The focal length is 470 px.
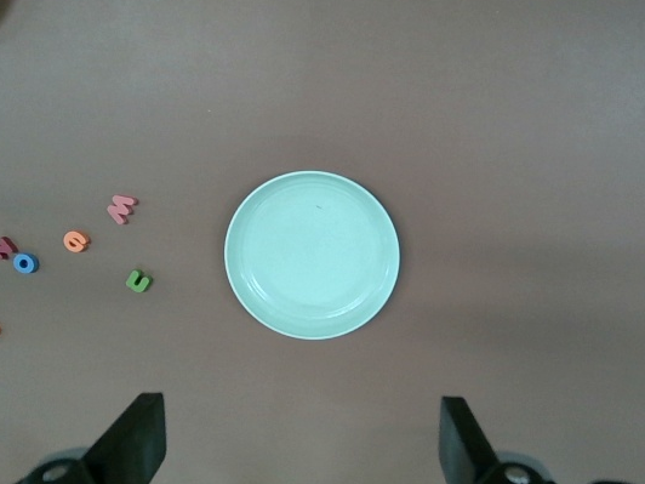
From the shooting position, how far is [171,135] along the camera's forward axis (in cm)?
53.7

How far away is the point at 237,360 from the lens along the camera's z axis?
599 millimetres

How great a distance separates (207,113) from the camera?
0.527m

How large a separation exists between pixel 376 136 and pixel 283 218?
141mm

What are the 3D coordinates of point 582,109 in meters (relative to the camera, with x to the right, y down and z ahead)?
(0.282, -0.143, 0.494)

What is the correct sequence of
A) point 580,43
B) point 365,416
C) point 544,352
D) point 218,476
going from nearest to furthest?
point 580,43, point 544,352, point 365,416, point 218,476

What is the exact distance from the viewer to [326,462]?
2.050ft

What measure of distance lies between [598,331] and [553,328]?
5.4 centimetres

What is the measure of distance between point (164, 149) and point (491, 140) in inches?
14.53

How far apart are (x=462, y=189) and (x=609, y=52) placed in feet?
0.678

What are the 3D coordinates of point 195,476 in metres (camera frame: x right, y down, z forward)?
(-0.173, 0.320, 0.646)

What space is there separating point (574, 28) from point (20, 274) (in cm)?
70.3

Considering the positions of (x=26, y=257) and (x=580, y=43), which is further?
(x=26, y=257)

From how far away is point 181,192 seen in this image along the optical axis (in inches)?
21.73

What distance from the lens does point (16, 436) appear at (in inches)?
25.70

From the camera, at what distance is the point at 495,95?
0.497 meters

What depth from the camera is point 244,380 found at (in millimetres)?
605

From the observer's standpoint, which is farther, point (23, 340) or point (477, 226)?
point (23, 340)

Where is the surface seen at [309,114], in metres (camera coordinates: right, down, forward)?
(-0.014, -0.141, 0.518)

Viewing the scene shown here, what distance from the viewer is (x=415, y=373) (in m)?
0.583

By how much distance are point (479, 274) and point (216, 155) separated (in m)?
0.335

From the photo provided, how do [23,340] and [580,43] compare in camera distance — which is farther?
[23,340]

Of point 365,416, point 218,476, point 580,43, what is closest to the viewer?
point 580,43
